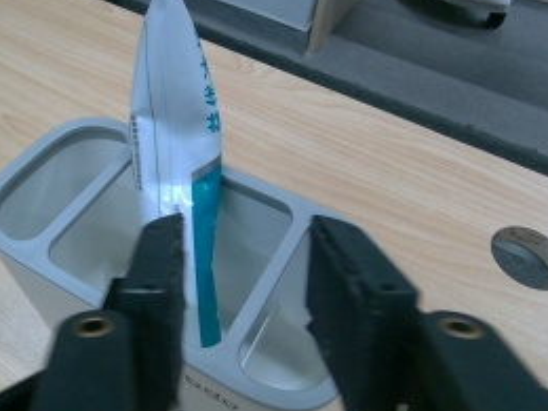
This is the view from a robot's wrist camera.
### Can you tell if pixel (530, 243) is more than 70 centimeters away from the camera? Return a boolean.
False

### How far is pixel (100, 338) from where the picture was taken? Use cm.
It's 6.1 centimeters away.

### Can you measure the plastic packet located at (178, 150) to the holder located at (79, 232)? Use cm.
The distance is about 5.1 centimeters.

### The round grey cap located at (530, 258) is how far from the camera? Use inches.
About 13.0 inches from the camera.

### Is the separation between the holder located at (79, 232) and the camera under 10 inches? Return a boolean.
True

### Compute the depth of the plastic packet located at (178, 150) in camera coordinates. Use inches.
The camera is 6.7 inches from the plastic packet located at (178, 150).

